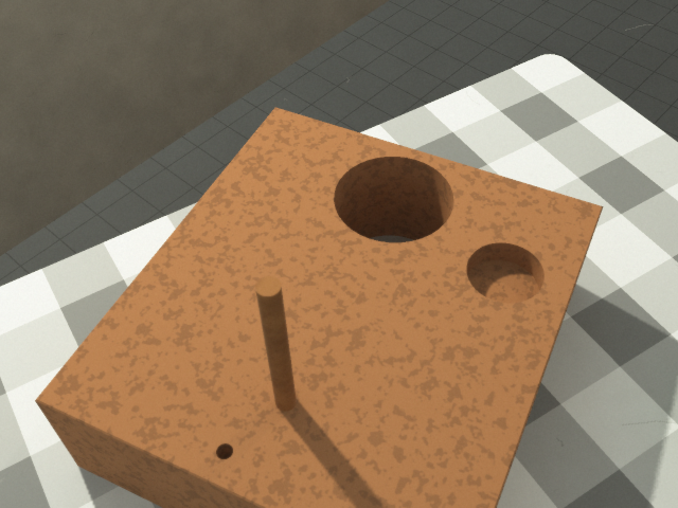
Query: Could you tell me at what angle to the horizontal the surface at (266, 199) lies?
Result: about 0 deg
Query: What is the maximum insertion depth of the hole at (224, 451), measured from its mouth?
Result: about 6 mm
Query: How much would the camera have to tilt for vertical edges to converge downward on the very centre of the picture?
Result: about 40 deg
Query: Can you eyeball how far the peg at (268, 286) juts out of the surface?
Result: about 59 mm
